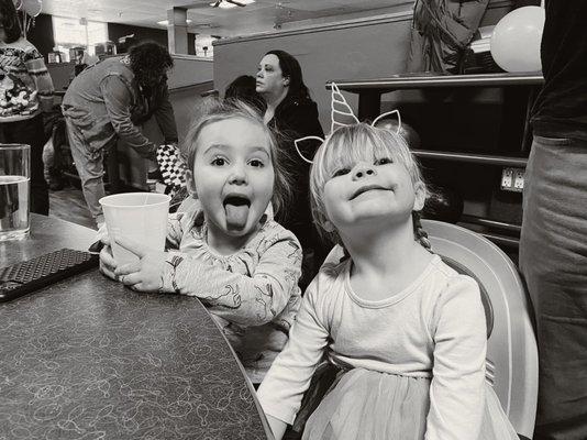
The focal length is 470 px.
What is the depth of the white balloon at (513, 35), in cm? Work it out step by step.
Opposite edges: (520, 7), (520, 73)
Real span: about 30.2 cm
Span in the image = 73 - 7 = 66 px
Distance = focal length * real span / span in the image = 470 * 30.2 / 66 = 215.1 cm
